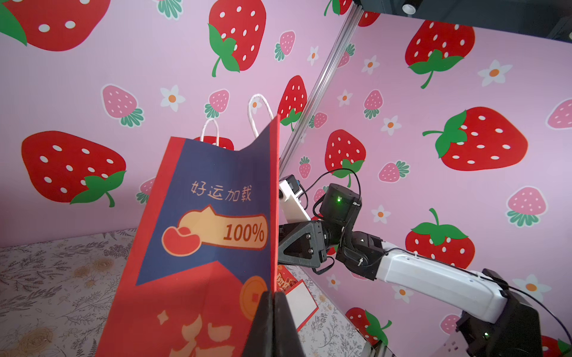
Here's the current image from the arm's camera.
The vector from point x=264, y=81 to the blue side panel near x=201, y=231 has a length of sixty-four centimetres.
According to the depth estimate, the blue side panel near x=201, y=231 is fifteen centimetres from the camera.
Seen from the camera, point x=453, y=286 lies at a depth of thirty-two centimetres.
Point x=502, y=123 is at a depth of fifty-two centimetres.
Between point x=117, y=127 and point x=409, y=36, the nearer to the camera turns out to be point x=117, y=127.
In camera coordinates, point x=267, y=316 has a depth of seven centimetres.
